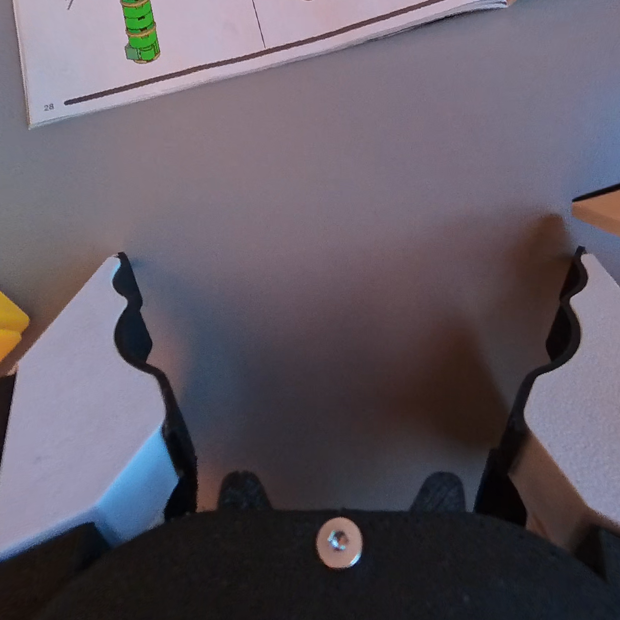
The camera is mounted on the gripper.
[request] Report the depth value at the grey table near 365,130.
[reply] Approximately 0.143 m
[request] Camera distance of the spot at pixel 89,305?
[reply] Approximately 0.105 m
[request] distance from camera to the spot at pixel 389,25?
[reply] Approximately 0.142 m
